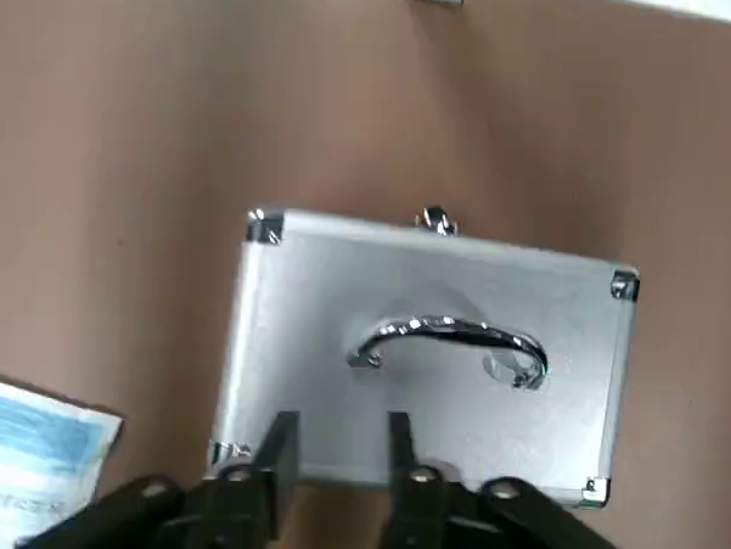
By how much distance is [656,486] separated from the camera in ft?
1.53

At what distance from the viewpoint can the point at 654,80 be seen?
0.47m

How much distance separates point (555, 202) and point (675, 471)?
0.30m

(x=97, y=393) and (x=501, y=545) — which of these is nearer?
(x=501, y=545)

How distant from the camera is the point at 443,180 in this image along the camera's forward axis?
0.44 meters

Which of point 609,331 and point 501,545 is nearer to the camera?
point 501,545

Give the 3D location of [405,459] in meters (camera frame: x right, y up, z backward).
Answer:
(0.010, -0.047, -0.120)

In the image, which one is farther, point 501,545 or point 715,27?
point 715,27

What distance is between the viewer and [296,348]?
0.879 feet

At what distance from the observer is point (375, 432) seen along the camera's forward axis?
27.3cm

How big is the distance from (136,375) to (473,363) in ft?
0.96

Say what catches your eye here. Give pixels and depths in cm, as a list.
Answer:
- small latch (434, 218): 34.0 cm
- lid (429, 349): 27.5 cm

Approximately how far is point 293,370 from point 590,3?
455mm

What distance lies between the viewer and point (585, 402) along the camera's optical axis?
283 mm

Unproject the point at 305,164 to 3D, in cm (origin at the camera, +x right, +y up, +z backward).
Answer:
(-5.3, 9.8, -42.4)

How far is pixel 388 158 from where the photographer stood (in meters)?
0.43

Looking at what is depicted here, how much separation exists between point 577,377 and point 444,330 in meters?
0.09

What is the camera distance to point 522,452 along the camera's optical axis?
0.917 ft
